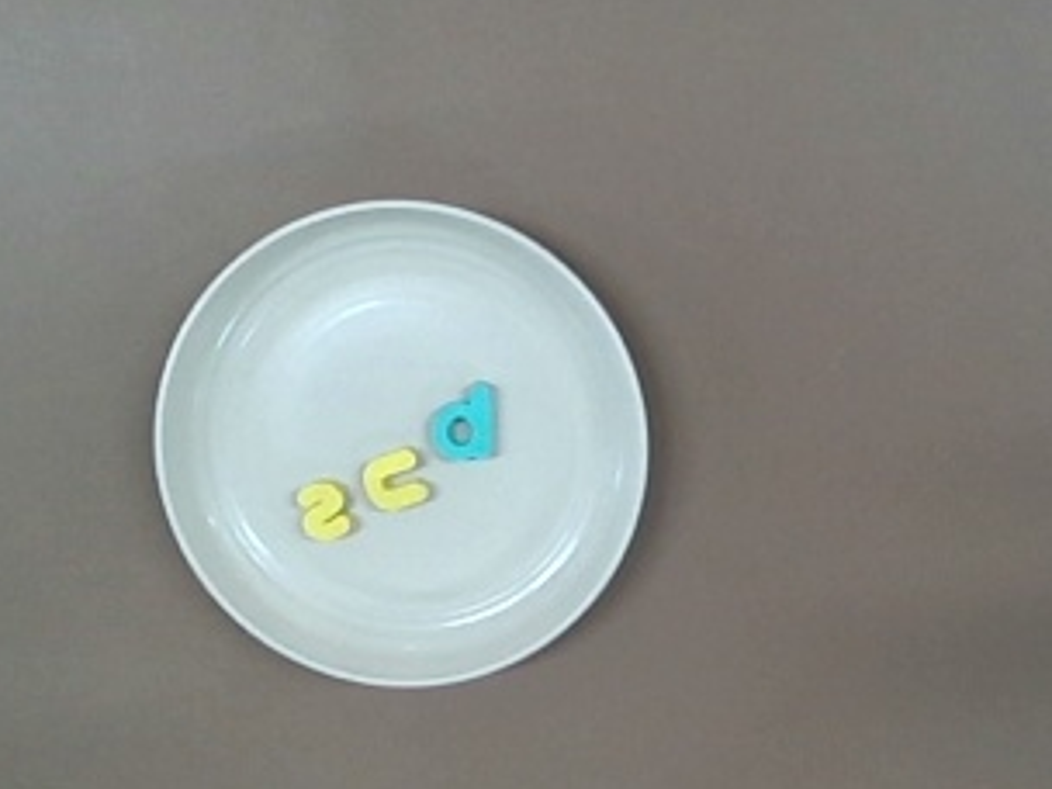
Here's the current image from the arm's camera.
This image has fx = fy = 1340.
Operator: The plate less wide than 33 centimeters? Write 1 for yes and 0 for no.
Robot: 1
